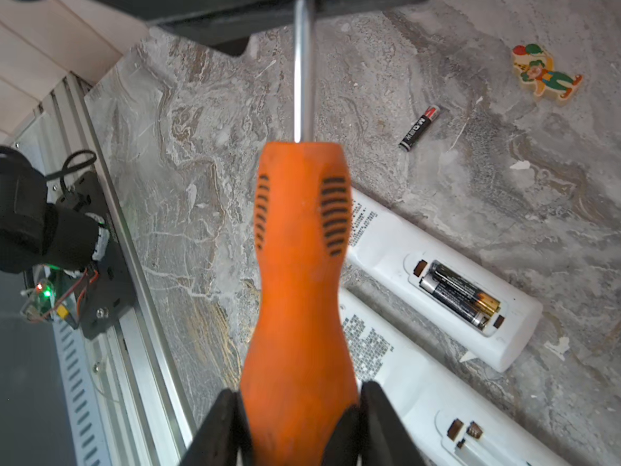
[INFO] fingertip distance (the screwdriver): 0.022 meters
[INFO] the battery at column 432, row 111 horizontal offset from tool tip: 0.119 meters right
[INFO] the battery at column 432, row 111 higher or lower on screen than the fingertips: higher
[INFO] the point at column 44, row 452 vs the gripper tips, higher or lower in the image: lower
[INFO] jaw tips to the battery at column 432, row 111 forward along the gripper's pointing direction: 0.234 meters
